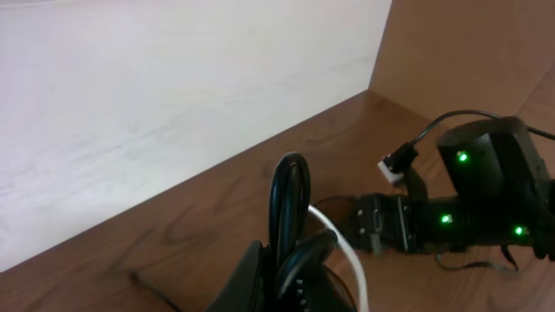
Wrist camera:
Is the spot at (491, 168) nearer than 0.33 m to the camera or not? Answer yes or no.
Yes
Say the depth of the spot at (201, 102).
51.8 cm
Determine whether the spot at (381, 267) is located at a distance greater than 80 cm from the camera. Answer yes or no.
No
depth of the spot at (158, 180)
54.1 cm
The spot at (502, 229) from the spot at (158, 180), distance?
52.5 cm
